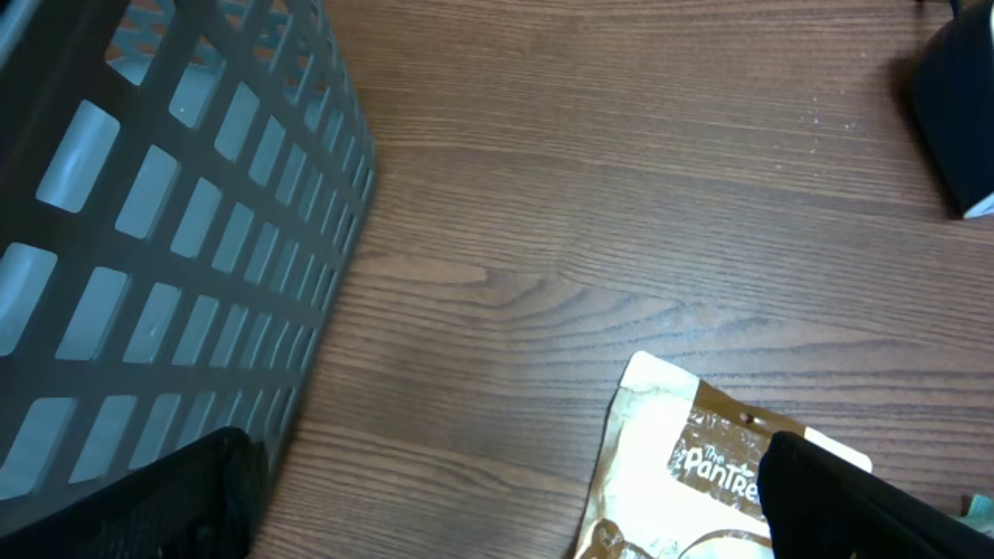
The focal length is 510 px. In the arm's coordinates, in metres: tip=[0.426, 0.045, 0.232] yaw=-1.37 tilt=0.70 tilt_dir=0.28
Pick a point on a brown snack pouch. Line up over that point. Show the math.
Brown snack pouch: pixel (674, 491)
Where the gripper would land: (519, 422)
Gap right in the picture ≈ 0.095 m
Gap up in the picture ≈ -0.040 m
Picture right, in the arm's axes = (cos(yaw), sin(yaw)) = (cos(-1.37), sin(-1.37)) = (0.199, -0.980)
Picture up, in the arm's axes = (-sin(yaw), cos(yaw)) = (0.980, 0.199)
Move = gap right × picture right + gap up × picture up = 0.095 × (0.199, -0.980) + (-0.040) × (0.980, 0.199) = (-0.020, -0.101) m
New position = tip + move = (0.426, 0.045) + (-0.020, -0.101) = (0.406, -0.056) m
Distance to move = √((-0.020)² + (-0.101)²) = 0.103 m
Lined up already (within 0.02 m)? 0.103 ≥ 0.02, so no
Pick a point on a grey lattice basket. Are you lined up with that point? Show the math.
Grey lattice basket: pixel (188, 152)
Where the gripper would land: (519, 422)
Gap right in the picture ≈ -0.104 m
Gap up in the picture ≈ 0.089 m
Picture right, in the arm's axes = (cos(yaw), sin(yaw)) = (cos(-1.37), sin(-1.37)) = (0.199, -0.980)
Picture up, in the arm's axes = (-sin(yaw), cos(yaw)) = (0.980, 0.199)
Move = gap right × picture right + gap up × picture up = -0.104 × (0.199, -0.980) + 0.089 × (0.980, 0.199) = (0.067, 0.120) m
New position = tip + move = (0.426, 0.045) + (0.067, 0.120) = (0.493, 0.165) m
Distance to move = √(0.067² + 0.120²) = 0.137 m
Lined up (within 0.02 m)? 0.137 ≥ 0.02, so no
